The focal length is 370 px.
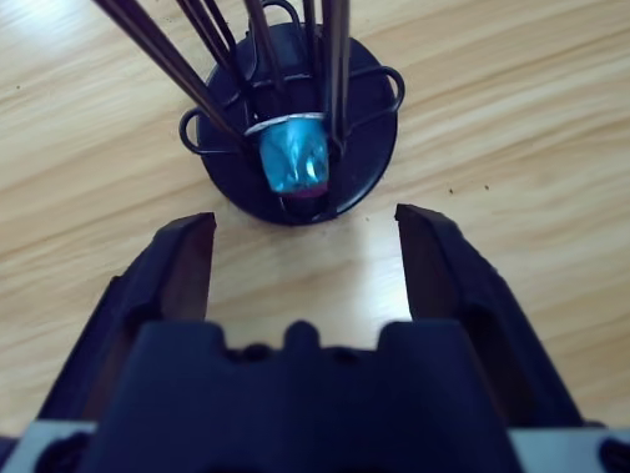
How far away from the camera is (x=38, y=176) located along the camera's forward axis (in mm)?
218

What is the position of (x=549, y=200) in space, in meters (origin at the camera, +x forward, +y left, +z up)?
(0.206, -0.128, 0.020)

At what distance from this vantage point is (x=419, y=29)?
0.211 meters

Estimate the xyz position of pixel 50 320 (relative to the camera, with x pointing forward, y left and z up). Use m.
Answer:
(0.216, 0.159, -0.050)

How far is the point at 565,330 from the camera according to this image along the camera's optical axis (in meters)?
0.204

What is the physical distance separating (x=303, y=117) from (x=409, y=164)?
3.58 inches

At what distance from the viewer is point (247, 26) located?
215 millimetres

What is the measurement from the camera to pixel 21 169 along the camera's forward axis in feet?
0.716

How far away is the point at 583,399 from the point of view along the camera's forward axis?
202mm

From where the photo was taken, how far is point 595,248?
0.671 ft

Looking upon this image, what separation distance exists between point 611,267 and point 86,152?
1.000 ft

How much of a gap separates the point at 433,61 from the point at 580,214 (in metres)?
0.116

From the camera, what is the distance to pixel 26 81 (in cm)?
21.9

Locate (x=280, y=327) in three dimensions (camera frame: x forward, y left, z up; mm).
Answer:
(211, 20, -52)

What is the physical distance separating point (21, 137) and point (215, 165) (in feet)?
0.414

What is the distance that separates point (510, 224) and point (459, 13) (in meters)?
0.122

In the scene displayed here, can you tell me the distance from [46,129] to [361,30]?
19.7 cm

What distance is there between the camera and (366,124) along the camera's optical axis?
20.1 cm
